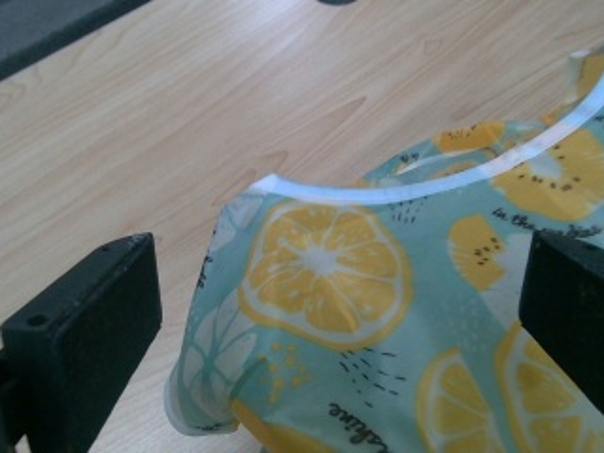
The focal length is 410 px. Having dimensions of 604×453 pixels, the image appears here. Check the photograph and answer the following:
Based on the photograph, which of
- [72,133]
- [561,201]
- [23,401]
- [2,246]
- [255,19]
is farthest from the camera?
[255,19]

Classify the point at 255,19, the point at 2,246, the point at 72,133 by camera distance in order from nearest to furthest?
the point at 2,246, the point at 72,133, the point at 255,19

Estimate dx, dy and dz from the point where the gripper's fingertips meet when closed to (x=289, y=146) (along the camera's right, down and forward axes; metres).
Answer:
(-0.016, -0.062, 0.167)

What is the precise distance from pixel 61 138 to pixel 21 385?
10.80 inches

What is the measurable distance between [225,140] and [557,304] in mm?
238

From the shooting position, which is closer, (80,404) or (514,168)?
(80,404)

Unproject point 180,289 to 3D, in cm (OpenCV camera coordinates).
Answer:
(-7.2, 3.8, 24.2)

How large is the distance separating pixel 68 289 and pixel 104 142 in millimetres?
248

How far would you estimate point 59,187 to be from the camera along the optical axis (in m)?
0.270

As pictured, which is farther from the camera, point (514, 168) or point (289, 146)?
point (289, 146)

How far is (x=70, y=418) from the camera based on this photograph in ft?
0.204

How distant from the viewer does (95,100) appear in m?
0.298

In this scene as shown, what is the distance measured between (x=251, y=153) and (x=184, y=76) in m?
0.088

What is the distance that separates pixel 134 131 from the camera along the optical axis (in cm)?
28.7

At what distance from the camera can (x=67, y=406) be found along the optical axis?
6.1 centimetres

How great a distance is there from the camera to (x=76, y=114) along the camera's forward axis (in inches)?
11.55

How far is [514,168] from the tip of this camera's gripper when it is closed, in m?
0.080

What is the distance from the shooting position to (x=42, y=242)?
0.255 meters

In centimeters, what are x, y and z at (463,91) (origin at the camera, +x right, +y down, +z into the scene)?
(11.7, -9.8, 29.7)

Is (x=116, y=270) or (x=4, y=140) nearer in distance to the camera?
(x=116, y=270)

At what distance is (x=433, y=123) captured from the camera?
287mm

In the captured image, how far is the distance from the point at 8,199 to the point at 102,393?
25.7 cm

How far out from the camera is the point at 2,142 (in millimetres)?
285

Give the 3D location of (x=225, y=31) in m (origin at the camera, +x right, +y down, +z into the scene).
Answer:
(-0.061, -0.155, 0.323)

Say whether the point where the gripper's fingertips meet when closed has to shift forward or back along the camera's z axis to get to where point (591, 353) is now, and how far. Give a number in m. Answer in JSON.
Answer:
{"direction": "back", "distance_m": 0.039}

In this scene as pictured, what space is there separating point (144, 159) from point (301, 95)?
0.119 meters

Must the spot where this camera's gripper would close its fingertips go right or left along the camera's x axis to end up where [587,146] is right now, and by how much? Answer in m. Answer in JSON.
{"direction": "right", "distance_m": 0.095}
